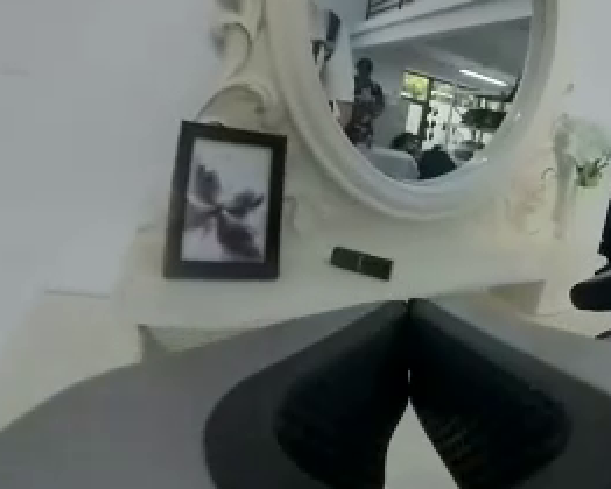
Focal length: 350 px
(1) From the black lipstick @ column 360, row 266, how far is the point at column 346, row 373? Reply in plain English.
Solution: I get 13.5 inches.
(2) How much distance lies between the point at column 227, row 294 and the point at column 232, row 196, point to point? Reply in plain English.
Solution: About 3.9 inches, straight-line.
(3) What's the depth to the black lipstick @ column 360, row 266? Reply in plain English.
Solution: Maybe 16.8 inches.
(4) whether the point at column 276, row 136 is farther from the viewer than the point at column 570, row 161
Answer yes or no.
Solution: no
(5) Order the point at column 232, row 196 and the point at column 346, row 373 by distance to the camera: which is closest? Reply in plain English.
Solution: That's the point at column 346, row 373.
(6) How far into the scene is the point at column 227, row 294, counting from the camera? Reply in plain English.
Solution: 14.0 inches.
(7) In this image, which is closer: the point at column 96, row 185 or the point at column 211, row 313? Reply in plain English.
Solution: The point at column 211, row 313, it seems.
